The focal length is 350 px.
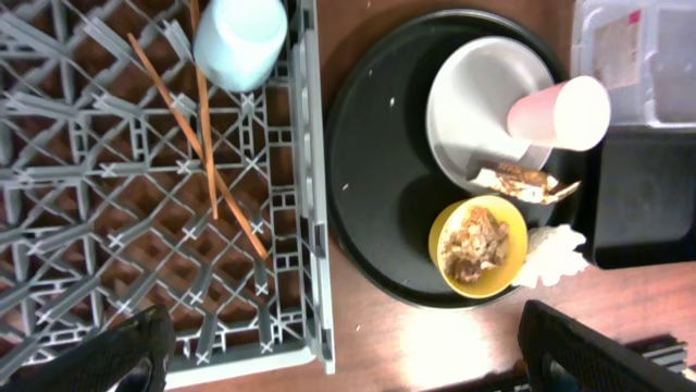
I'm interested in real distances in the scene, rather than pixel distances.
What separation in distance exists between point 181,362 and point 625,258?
605mm

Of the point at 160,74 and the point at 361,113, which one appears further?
the point at 361,113

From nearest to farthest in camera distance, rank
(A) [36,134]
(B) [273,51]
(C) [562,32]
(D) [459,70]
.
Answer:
(B) [273,51]
(A) [36,134]
(D) [459,70]
(C) [562,32]

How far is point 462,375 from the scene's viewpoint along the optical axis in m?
0.48

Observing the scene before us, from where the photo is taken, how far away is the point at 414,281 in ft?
1.45

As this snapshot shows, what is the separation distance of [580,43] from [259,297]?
520mm

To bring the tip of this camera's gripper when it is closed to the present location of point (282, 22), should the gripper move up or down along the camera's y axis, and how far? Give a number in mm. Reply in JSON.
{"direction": "up", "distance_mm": 170}

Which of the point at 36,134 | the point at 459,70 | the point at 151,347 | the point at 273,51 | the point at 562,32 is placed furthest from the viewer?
the point at 562,32

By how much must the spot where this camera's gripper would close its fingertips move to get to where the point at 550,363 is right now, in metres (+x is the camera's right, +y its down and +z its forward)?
(0.049, 0.006, -0.013)

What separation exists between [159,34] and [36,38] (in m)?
0.09

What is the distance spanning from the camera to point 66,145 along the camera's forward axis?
324 mm

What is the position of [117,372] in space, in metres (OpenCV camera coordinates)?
(-0.048, 0.037, 0.073)

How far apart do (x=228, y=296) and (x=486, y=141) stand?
358 mm

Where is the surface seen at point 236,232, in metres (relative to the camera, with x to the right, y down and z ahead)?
(-0.118, 0.038, 0.370)

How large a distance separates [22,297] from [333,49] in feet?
1.26

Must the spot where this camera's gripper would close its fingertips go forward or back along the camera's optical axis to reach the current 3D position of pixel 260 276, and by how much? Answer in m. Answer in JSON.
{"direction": "forward", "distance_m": 0.251}

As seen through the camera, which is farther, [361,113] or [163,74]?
[361,113]

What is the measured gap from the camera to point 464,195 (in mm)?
449

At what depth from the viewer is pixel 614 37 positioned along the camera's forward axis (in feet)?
1.36

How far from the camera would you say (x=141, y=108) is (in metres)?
0.33

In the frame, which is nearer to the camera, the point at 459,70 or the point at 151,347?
the point at 151,347

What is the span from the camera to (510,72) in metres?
0.44

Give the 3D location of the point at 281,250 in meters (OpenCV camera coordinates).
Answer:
(-0.073, 0.059, 0.383)

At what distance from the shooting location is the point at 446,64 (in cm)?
40.7

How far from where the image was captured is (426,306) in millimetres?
433

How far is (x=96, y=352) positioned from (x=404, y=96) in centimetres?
39.4

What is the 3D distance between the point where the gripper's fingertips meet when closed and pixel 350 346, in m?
0.37
